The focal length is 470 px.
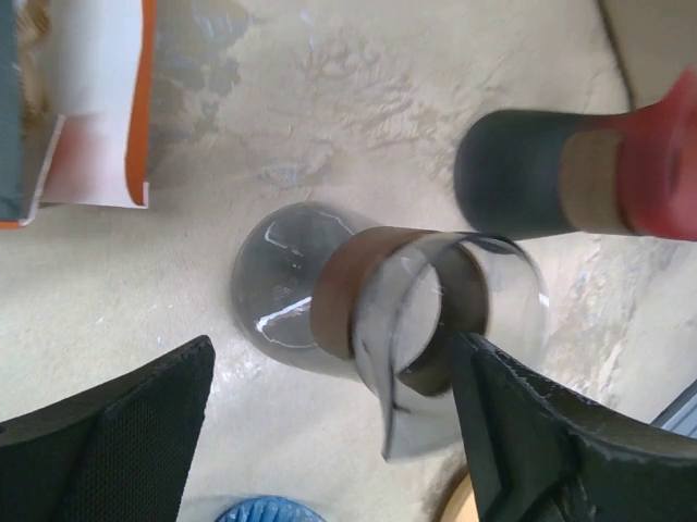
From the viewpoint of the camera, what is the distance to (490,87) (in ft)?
1.044

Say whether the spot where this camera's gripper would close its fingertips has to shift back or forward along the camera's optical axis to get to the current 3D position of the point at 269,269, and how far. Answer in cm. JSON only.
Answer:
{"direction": "forward", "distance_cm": 10.5}

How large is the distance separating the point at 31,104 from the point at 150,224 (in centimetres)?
7.6

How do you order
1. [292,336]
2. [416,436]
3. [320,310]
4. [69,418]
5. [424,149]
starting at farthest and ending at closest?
[424,149]
[292,336]
[320,310]
[416,436]
[69,418]

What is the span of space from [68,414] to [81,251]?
14.5cm

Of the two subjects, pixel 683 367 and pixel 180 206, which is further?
pixel 683 367

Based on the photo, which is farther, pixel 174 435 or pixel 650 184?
pixel 650 184

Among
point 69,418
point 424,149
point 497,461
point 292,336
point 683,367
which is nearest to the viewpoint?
point 69,418

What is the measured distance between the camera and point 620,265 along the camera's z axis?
1.400 ft

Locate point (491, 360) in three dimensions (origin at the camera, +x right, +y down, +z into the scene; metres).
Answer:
(0.035, 0.024, 0.113)

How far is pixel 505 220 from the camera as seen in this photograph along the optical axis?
0.296 metres

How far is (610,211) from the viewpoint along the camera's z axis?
234 mm

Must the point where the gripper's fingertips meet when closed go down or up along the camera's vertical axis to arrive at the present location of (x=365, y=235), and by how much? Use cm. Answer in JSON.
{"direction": "up", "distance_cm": 3.6}

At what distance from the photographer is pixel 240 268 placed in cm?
24.5

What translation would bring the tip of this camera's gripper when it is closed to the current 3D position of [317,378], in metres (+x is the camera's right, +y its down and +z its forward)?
(-0.015, 0.044, 0.127)

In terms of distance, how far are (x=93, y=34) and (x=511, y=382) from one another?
170 mm

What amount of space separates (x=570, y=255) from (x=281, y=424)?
271mm

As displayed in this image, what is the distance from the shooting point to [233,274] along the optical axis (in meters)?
0.244

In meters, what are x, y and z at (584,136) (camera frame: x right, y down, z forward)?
(0.125, -0.066, 0.242)

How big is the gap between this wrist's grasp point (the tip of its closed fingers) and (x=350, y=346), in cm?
1.6

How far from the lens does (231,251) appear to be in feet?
0.793

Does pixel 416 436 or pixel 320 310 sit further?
pixel 320 310

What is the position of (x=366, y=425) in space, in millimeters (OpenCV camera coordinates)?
(12, 106, 298)

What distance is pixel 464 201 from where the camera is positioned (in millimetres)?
312

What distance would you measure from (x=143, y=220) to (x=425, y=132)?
6.84 inches

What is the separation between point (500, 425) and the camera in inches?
3.91

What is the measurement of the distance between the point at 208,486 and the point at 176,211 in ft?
0.479
